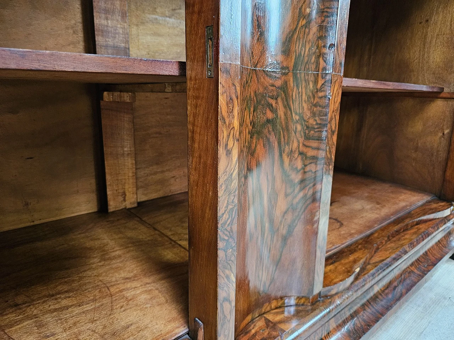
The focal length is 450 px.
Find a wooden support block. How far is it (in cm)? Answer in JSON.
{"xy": [119, 149], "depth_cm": 133.8}
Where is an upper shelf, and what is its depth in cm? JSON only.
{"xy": [385, 87], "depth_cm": 110.3}
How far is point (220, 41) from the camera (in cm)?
75.5
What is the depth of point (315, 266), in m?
0.959
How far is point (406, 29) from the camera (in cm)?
150.9
